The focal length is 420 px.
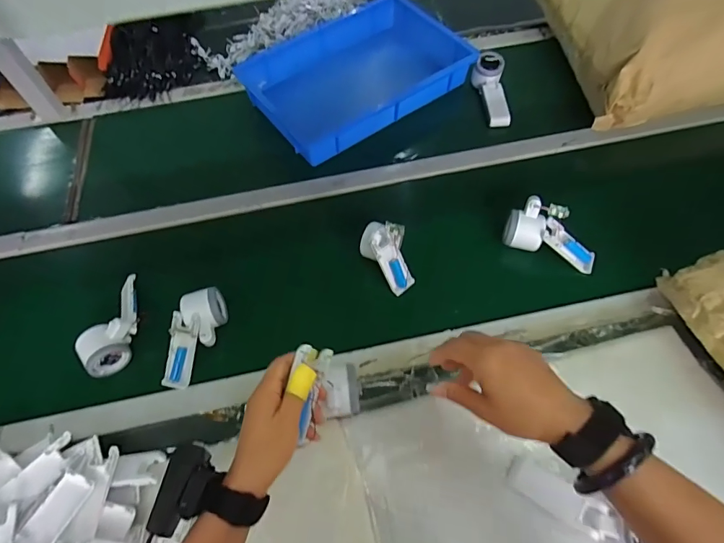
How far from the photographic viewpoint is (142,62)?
94.3 centimetres

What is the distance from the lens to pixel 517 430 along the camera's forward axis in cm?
33.3

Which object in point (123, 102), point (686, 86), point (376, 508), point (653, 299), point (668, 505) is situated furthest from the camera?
point (123, 102)

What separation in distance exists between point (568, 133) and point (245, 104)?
65.6 centimetres

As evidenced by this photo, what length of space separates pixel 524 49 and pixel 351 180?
550 millimetres

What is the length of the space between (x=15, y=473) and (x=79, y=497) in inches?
3.91

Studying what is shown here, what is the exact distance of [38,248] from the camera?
73.8 centimetres

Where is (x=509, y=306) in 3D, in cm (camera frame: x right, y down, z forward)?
(25.2, 5.9, 71.3)

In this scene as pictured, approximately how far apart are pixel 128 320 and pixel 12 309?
30.5cm

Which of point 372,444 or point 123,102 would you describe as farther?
point 123,102

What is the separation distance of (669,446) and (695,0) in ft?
2.318

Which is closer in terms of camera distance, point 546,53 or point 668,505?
point 668,505

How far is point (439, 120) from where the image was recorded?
853 millimetres

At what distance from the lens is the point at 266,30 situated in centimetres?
94.0

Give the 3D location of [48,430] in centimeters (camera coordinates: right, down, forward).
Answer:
(-43.0, 21.8, 56.2)

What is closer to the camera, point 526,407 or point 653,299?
point 526,407

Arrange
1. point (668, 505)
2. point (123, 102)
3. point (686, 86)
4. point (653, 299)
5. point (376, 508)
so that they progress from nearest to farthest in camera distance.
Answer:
1. point (668, 505)
2. point (376, 508)
3. point (653, 299)
4. point (686, 86)
5. point (123, 102)

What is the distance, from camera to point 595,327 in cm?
61.2

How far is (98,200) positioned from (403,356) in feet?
2.081

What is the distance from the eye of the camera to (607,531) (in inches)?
18.38

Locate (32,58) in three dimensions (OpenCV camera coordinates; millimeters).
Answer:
(-682, -442, 847)

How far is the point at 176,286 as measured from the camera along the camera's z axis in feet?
2.501

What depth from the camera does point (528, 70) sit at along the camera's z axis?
0.920 meters
